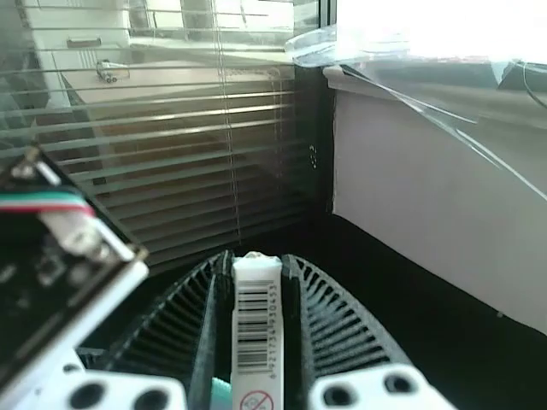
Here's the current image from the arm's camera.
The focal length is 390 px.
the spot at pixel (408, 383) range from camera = 77 mm
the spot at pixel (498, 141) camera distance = 447 mm
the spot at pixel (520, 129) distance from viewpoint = 419 mm
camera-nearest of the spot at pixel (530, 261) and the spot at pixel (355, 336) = The spot at pixel (355, 336)
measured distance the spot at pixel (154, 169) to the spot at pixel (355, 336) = 599 mm
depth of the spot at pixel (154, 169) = 645 mm
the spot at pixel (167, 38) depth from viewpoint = 594 mm
